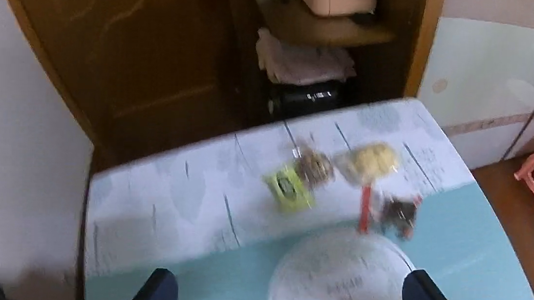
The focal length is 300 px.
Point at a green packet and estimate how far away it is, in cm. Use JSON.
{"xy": [292, 194], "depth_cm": 42.8}
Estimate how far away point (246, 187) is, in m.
0.457
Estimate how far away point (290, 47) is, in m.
0.956
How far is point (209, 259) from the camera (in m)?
0.399
